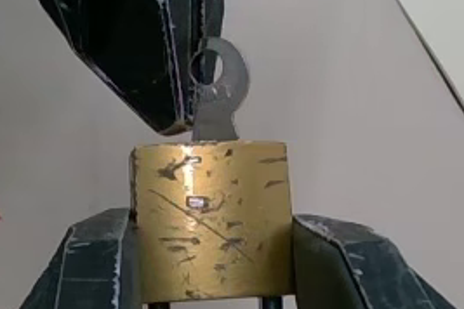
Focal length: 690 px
Operator: What's the range from the camera to the brass padlock located at (212, 202) in inches? Round it.
Robot: 4 inches
Operator: check: width of the brass padlock located at (212, 202) < 2 inches?
Robot: Yes
